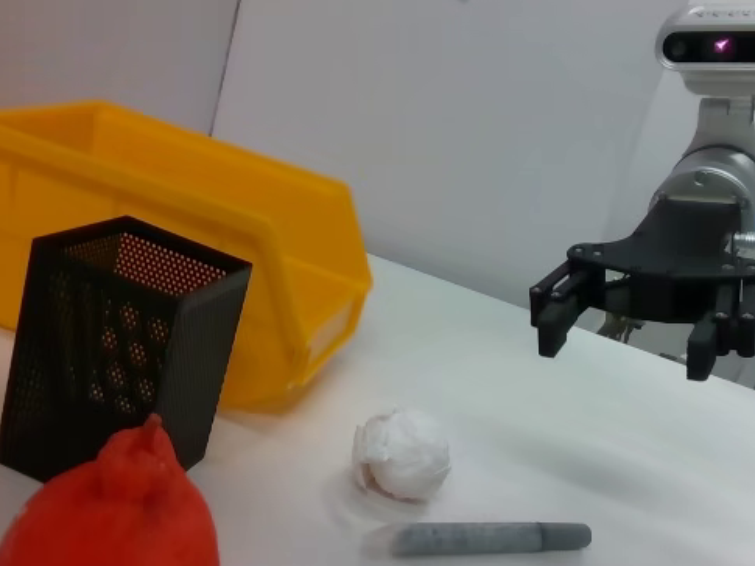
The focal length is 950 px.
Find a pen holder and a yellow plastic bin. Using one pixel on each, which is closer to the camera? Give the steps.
Pen holder: pixel (128, 305), depth: about 39.5 cm
Yellow plastic bin: pixel (66, 165), depth: about 50.7 cm
Compare the depths: 39.5 < 50.7
Closer to the camera: pen holder
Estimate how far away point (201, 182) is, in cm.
63.0
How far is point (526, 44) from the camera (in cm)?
86.8
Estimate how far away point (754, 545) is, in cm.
57.4
